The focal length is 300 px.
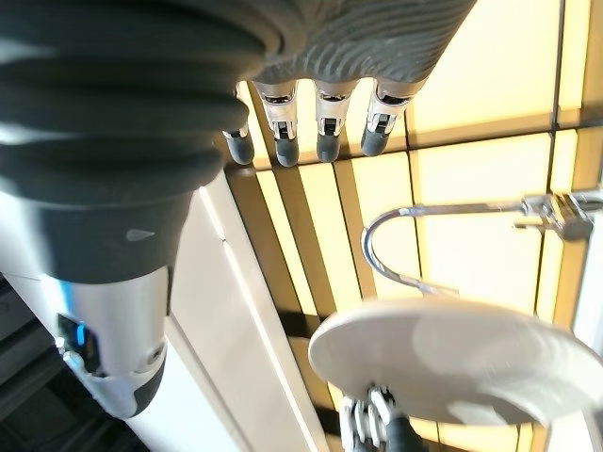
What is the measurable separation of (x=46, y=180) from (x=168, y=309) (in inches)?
1.88

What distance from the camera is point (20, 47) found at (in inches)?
1.72

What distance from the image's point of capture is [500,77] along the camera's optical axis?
52.9cm

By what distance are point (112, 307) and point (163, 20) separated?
61 mm

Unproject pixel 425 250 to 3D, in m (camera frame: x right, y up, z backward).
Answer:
(0.335, -0.023, -0.722)

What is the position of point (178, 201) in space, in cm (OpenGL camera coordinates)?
(-2.5, 0.9, -6.9)

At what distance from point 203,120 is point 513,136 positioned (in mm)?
671

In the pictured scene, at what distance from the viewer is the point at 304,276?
914 millimetres

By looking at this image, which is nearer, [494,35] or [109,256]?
[109,256]

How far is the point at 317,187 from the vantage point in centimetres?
76.7

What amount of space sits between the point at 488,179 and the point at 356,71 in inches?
24.84

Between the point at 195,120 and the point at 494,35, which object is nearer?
the point at 195,120

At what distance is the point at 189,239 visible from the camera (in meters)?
0.654

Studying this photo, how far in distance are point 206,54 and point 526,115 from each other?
67.5cm

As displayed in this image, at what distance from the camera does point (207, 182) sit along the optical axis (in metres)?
0.071

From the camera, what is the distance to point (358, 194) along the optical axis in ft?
2.398

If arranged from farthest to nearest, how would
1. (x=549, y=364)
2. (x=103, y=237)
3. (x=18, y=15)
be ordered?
1. (x=549, y=364)
2. (x=103, y=237)
3. (x=18, y=15)

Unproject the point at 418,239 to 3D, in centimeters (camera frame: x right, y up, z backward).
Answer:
(31.7, 0.2, -71.7)

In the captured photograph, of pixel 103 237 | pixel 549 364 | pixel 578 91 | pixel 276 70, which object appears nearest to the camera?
pixel 103 237

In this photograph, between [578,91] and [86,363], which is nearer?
[86,363]

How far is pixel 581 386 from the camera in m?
0.217

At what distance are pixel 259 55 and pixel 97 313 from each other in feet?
0.230

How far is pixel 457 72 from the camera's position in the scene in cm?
55.2
